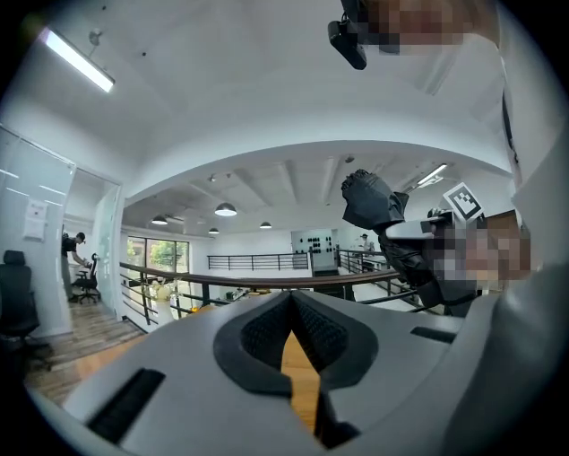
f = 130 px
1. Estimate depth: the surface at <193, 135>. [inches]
61.6 in.
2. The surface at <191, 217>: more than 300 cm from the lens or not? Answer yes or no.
Yes.
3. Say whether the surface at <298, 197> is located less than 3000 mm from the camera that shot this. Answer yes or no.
No.
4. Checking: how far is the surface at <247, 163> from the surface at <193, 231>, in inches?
240.3 in.
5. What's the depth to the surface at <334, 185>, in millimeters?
5451 mm.
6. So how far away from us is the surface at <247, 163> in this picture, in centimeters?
149.7 cm.
